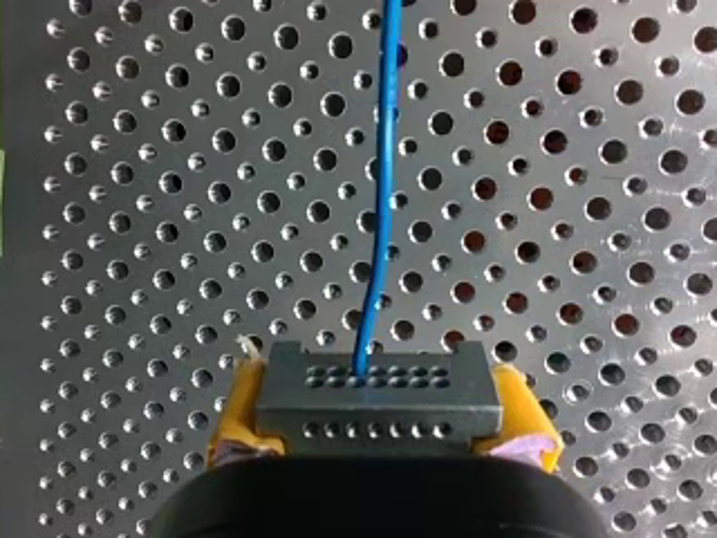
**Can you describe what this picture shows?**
A blue wire runs down to a dark grey block with rows of small holes, held between yellow-covered gripper fingers above a metal surface full of round holes.

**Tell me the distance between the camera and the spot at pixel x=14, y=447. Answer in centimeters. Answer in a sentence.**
It's 31.3 centimetres away.

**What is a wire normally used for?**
It is normally used to carry electrical power or signals.

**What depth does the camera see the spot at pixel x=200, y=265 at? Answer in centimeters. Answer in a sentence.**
It's 27.4 centimetres away.

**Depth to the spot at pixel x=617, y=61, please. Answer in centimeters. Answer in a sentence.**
The depth is 22.8 centimetres.

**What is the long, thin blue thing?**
A blue wire or cable

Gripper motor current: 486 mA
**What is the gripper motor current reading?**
486 mA

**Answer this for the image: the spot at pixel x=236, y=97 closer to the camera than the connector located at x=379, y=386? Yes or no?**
No

